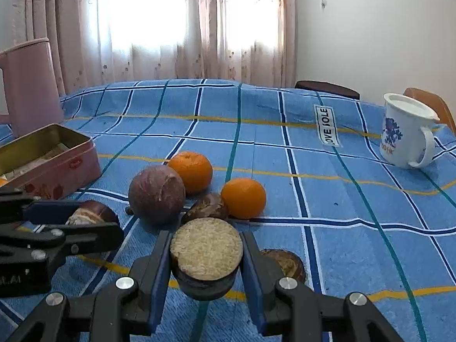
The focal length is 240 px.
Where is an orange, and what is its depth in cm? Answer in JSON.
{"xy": [193, 166], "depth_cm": 22.6}
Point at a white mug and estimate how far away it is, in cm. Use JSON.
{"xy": [407, 138], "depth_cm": 25.0}
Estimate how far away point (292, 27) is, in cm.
189.7
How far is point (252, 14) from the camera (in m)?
1.620
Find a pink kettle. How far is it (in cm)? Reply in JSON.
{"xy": [27, 89], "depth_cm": 38.8}
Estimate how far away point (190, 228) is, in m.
0.113
